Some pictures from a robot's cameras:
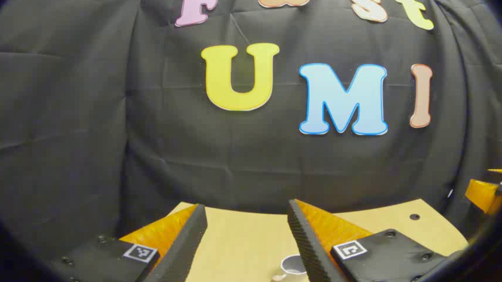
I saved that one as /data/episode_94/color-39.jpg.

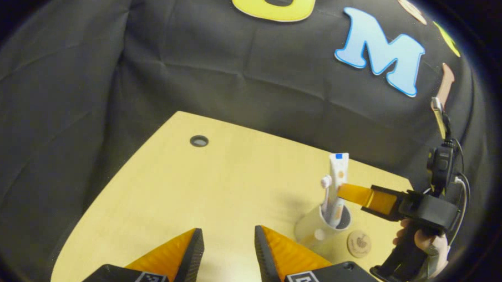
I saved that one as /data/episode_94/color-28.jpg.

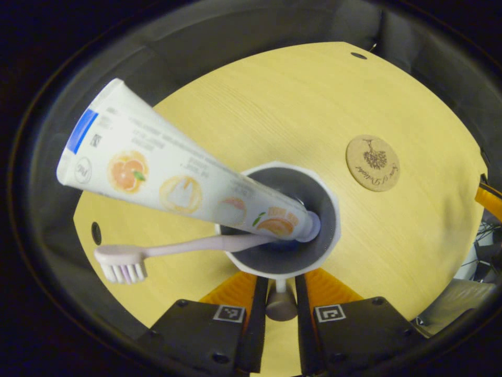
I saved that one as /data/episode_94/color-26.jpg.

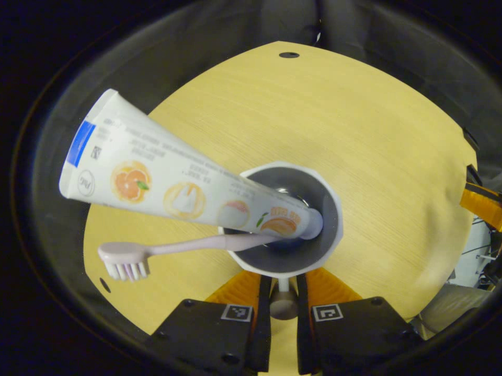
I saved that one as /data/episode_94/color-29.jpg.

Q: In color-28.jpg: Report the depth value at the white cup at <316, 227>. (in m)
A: roughly 0.301 m
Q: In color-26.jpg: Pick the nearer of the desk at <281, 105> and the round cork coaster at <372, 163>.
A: the round cork coaster
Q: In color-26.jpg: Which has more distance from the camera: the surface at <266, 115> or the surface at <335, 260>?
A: the surface at <266, 115>
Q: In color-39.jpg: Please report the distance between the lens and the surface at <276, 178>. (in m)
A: roughly 0.781 m
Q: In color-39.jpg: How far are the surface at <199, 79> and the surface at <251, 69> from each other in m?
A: roughly 0.238 m
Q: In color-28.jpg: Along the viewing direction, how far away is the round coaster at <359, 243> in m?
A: roughly 0.335 m
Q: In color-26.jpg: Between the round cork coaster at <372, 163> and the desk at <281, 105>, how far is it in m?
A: roughly 0.164 m
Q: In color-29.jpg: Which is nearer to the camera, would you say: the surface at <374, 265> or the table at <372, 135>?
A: the surface at <374, 265>
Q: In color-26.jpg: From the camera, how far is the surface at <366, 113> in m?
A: roughly 0.195 m
